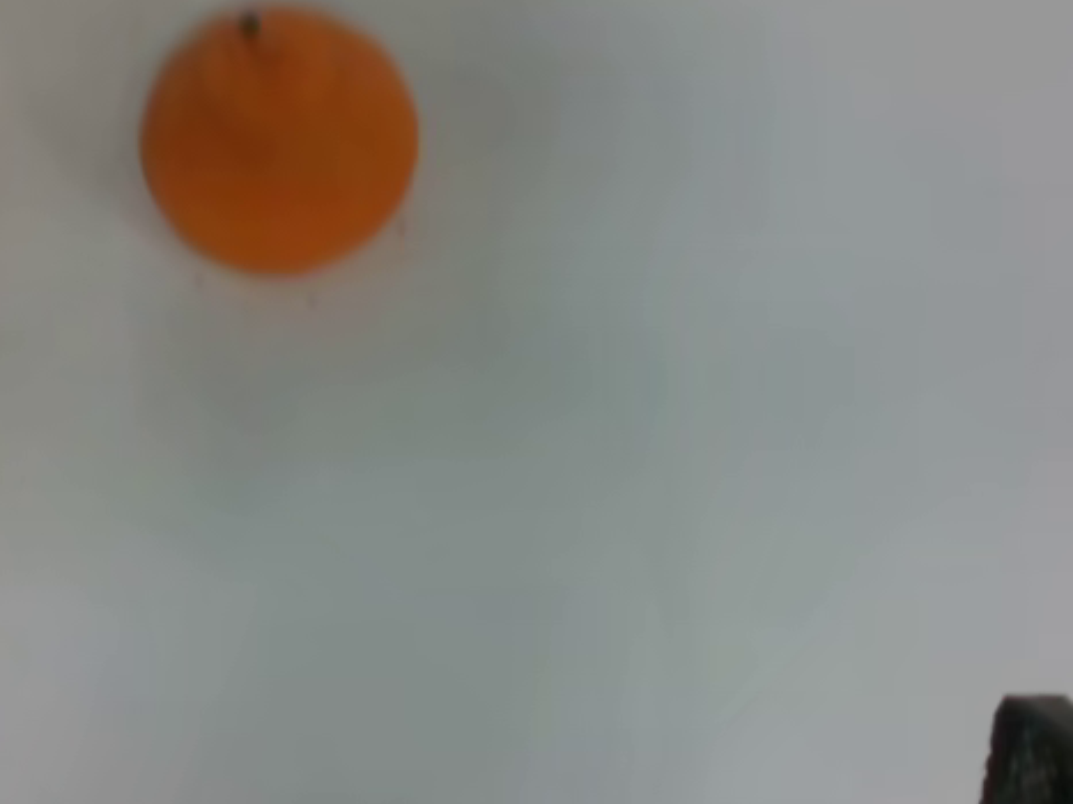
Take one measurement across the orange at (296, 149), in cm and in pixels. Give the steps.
True size ≈ 7.9 cm
Endpoints: (158, 80), (400, 201)
Size in pixels = √((400 − 158)² + (201 − 80)²) = 271 px
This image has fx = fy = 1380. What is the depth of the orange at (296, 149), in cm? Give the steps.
Distance = focal length × true size / size in pixels = 1380 × 7.9 / 271 = 40.2 cm
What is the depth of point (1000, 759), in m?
0.118
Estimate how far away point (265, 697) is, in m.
0.398
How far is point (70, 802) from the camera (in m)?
0.390
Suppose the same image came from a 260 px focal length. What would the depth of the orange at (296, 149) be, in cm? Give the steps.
Distance = focal length × true size / size in pixels = 260 × 7.9 / 271 = 7.6 cm
